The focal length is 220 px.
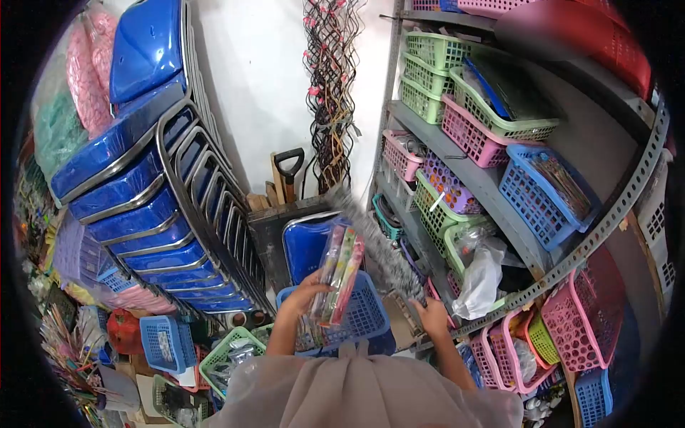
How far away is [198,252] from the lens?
50.1 cm

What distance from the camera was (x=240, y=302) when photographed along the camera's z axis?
2.935ft

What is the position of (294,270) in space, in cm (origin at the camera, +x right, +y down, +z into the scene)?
(-23.1, 25.5, 90.7)

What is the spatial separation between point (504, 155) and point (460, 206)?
0.778 ft

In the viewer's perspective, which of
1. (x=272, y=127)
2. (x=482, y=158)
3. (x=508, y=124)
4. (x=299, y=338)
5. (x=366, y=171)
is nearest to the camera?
(x=508, y=124)

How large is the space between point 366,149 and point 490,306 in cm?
100.0

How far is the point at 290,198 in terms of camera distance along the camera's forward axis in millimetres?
1043

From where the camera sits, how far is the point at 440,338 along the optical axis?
421 mm

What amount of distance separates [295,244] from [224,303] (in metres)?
0.481

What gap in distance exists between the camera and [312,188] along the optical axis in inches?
47.27

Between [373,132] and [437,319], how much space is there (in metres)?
0.960

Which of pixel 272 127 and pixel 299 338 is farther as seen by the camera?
pixel 272 127

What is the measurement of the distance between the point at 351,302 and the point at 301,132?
841 mm

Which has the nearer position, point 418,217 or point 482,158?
point 482,158

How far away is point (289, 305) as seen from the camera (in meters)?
0.423

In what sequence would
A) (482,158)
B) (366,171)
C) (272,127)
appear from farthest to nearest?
(366,171) → (272,127) → (482,158)

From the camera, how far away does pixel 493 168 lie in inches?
24.17

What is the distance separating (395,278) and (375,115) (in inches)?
33.69

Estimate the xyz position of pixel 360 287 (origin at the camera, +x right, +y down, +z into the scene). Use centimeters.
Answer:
(6.4, 36.9, 103.0)

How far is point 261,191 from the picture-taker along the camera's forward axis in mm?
1217

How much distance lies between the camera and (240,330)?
983mm

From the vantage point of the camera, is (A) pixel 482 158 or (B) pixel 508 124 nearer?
(B) pixel 508 124

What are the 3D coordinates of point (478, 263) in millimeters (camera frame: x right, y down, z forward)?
(381, 148, 540)
